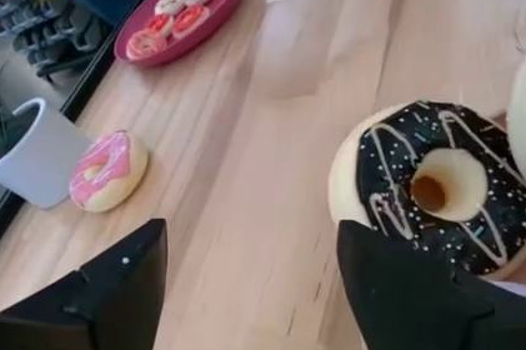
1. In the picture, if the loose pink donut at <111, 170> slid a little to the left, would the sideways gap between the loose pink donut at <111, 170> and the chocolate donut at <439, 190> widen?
Yes
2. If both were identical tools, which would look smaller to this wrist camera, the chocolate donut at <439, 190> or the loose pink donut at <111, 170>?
The loose pink donut
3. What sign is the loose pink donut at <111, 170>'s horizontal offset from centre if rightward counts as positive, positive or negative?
Negative
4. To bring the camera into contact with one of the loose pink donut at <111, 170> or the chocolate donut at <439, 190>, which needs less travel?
The chocolate donut
